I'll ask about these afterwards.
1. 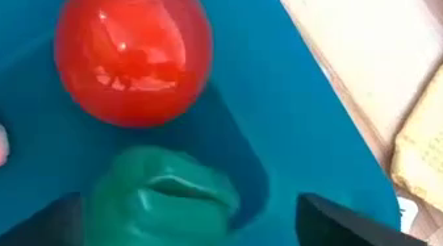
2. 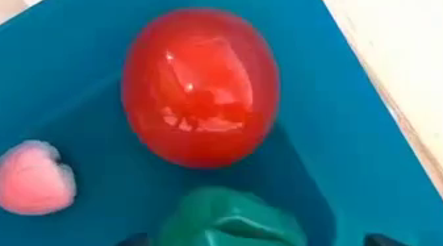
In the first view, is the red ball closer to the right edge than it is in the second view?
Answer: No.
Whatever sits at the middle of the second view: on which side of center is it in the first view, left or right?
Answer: Left.
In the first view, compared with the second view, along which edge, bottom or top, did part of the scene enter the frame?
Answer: Bottom.
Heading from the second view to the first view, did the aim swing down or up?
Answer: Down.
